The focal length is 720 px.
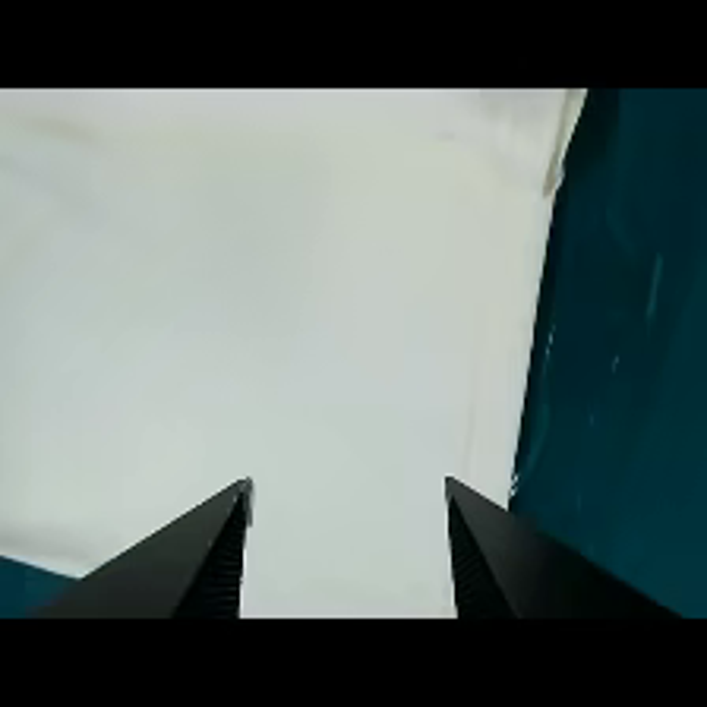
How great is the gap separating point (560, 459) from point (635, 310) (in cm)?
6.3

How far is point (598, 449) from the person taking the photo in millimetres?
279

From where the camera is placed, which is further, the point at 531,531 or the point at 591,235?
the point at 591,235

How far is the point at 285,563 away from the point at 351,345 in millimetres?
111

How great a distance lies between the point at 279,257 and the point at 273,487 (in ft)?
0.336

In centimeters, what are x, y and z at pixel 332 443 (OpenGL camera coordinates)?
(1.1, -2.1, -30.7)

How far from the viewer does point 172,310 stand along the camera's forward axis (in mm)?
306

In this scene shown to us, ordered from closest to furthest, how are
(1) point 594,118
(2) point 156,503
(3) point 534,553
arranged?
(3) point 534,553 < (1) point 594,118 < (2) point 156,503

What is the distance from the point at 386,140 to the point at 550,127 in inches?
2.22

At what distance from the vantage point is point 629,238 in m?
0.253

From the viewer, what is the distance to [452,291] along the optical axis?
273 millimetres

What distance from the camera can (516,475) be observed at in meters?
0.291

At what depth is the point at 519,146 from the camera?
252 millimetres

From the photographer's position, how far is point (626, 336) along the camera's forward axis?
0.865ft

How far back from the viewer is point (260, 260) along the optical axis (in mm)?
289

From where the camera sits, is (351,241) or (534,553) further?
(351,241)

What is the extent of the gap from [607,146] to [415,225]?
69mm

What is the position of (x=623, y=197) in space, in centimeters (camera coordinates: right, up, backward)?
(10.9, 6.7, -25.0)

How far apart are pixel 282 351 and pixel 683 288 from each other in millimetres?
150

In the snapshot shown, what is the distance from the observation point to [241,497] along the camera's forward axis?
156 millimetres

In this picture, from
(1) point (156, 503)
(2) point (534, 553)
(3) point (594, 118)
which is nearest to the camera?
(2) point (534, 553)

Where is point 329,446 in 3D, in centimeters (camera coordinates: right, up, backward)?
(1.0, -2.3, -30.8)
